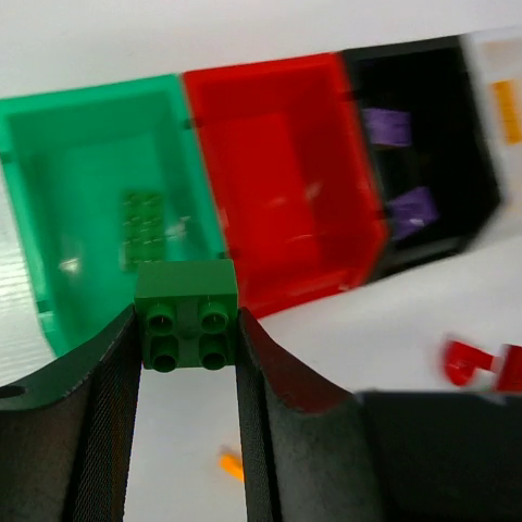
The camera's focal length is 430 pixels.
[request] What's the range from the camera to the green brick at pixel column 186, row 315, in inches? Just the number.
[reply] 5.1
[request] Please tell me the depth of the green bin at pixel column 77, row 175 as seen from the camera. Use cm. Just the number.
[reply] 32.9
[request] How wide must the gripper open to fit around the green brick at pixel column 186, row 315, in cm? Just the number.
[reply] 3.0
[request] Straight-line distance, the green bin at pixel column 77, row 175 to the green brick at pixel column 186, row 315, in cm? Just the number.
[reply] 23.5
